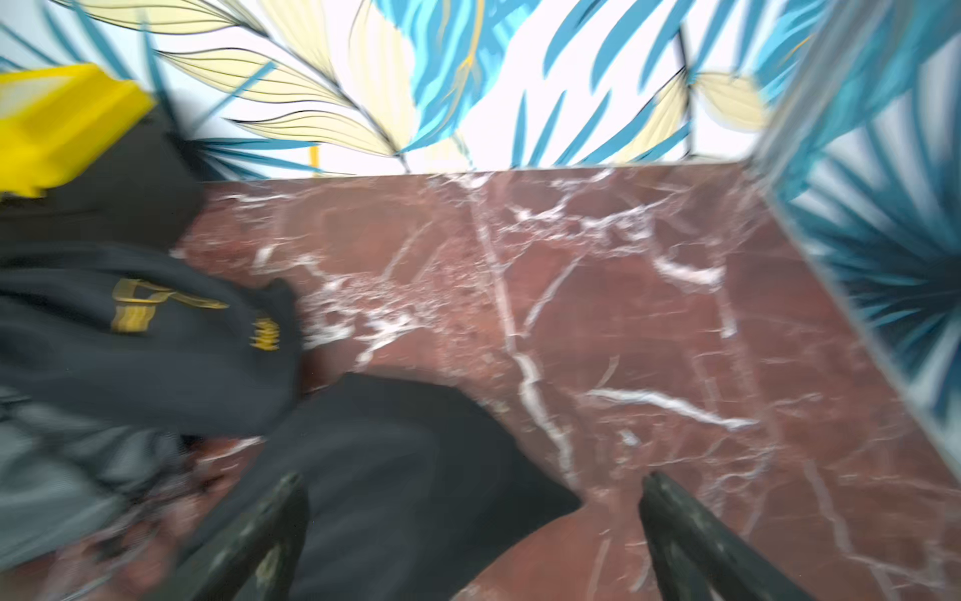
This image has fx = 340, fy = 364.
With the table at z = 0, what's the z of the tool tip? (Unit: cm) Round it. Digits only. 19
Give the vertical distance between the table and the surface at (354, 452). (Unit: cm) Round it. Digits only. 6
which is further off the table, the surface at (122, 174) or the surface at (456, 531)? surface at (122, 174)
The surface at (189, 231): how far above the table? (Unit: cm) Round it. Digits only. 0
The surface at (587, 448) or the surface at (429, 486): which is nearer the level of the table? surface at (587, 448)
